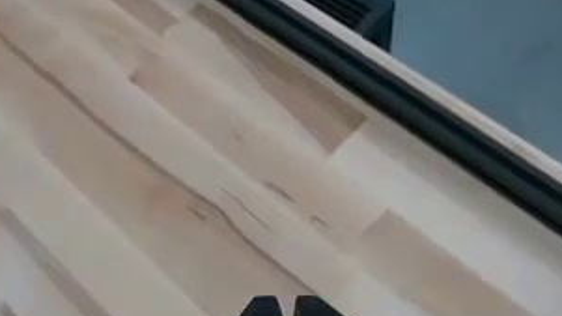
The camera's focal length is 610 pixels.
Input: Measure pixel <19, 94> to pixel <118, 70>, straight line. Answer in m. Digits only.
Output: 0.082
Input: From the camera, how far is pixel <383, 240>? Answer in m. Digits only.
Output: 0.391
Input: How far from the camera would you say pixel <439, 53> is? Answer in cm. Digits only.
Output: 148.3
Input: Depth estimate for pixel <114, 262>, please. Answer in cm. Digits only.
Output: 40.0
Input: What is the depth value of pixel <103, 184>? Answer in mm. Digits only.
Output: 430
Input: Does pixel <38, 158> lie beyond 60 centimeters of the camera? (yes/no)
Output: no
